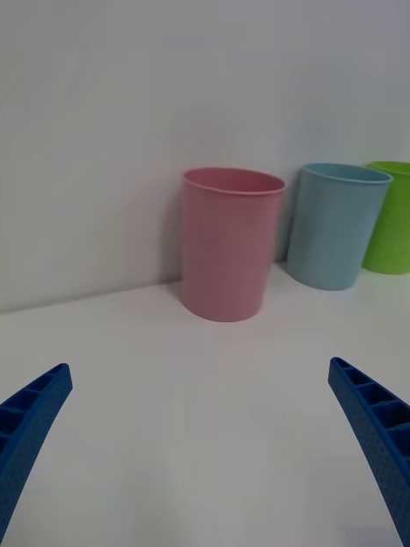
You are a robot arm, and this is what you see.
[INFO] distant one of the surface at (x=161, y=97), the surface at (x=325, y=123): surface at (x=325, y=123)
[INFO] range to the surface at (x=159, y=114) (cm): 53
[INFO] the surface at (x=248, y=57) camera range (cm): 55
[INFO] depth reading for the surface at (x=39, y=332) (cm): 52
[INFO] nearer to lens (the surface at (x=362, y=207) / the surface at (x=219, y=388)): surface at (x=219, y=388)
